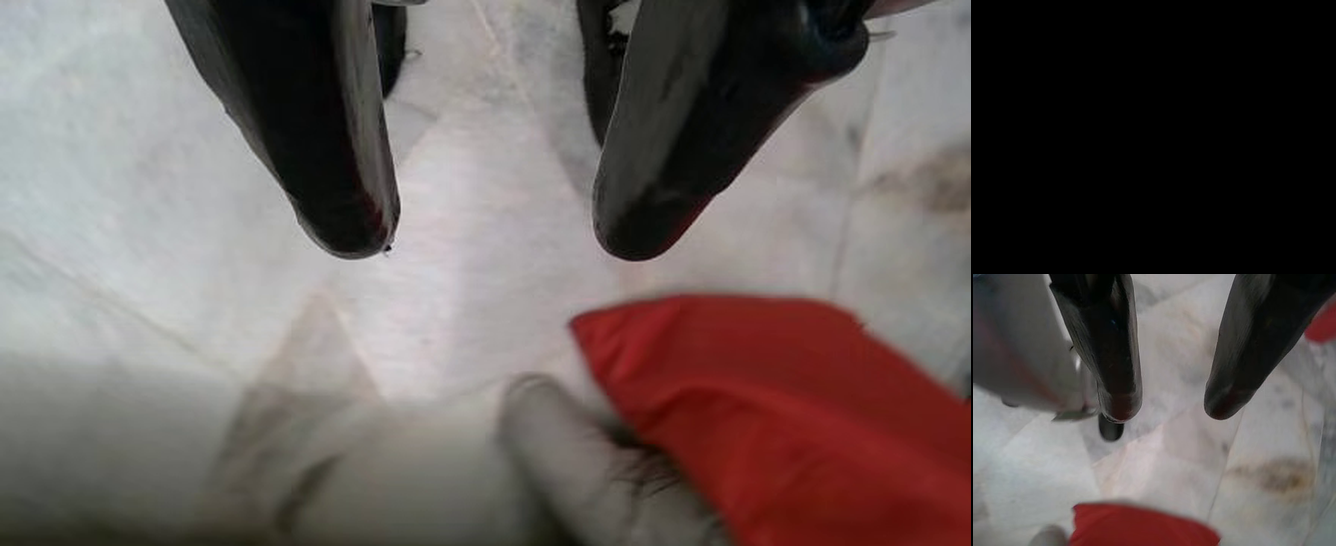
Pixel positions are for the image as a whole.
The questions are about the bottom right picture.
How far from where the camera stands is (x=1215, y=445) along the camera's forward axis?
2.028 ft

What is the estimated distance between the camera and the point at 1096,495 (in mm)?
587

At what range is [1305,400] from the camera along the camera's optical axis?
25.42 inches

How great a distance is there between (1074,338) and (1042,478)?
0.627 m

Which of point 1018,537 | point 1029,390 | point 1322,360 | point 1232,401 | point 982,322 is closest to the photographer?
point 1232,401

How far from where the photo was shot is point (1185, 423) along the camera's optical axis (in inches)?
24.33

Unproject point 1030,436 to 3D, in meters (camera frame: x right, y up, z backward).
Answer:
(-0.335, -0.064, -0.594)

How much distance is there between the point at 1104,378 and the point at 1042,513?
2.112ft

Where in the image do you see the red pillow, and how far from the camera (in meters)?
(1142, 526), 0.508 meters

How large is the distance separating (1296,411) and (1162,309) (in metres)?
0.489

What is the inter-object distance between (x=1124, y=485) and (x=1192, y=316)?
51.4cm

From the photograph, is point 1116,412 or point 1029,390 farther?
point 1029,390

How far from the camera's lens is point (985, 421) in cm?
59.5

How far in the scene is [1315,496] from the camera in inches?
24.39

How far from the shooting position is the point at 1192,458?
2.005ft

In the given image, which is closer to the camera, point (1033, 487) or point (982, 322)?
point (982, 322)

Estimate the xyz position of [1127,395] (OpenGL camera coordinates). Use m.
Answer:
(-0.010, 0.006, -0.079)

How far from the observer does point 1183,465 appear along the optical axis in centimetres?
60.8
